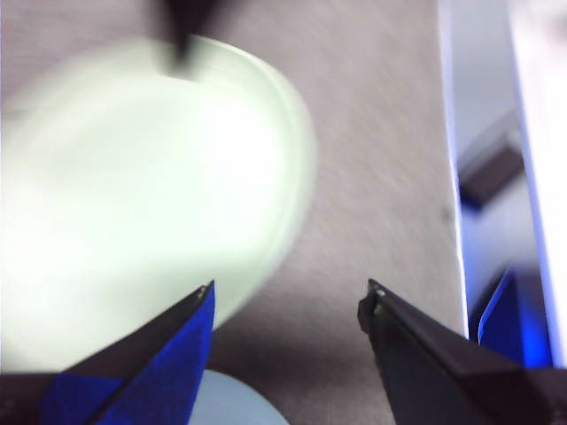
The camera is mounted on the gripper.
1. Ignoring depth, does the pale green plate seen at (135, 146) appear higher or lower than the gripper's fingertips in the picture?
The pale green plate seen at (135, 146) is higher in the picture.
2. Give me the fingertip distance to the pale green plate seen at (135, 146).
The pale green plate seen at (135, 146) is 8 in away.
